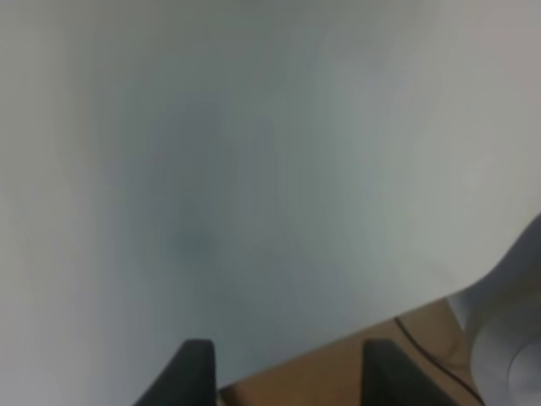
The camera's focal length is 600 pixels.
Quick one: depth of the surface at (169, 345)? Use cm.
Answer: 32.0 cm
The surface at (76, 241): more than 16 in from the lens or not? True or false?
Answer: false
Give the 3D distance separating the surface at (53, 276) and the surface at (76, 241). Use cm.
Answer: 2.5 cm
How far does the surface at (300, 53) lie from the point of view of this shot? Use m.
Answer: 0.268 m
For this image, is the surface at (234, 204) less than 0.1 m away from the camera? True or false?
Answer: false
